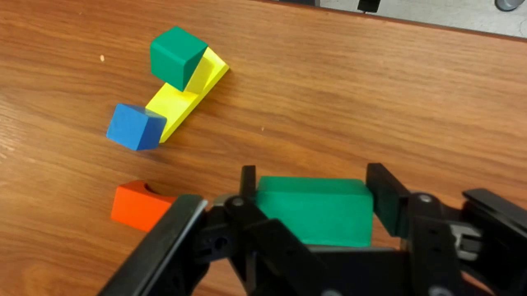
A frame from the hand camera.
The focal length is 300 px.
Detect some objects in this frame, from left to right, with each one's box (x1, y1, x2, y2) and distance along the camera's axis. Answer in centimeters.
blue block: [107, 104, 167, 150]; 24.1 cm
orange arch block: [111, 180, 176, 231]; 25.5 cm
yellow block: [146, 48, 229, 143]; 26.7 cm

